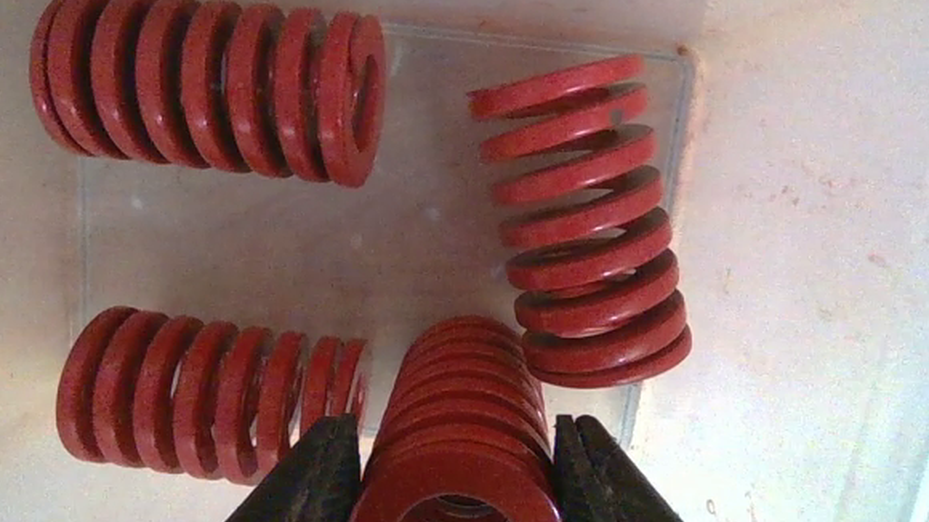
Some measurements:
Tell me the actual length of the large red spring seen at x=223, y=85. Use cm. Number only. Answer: 5.6
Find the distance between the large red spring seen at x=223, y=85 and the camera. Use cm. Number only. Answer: 9.8
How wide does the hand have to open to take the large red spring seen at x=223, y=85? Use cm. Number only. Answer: 2.8
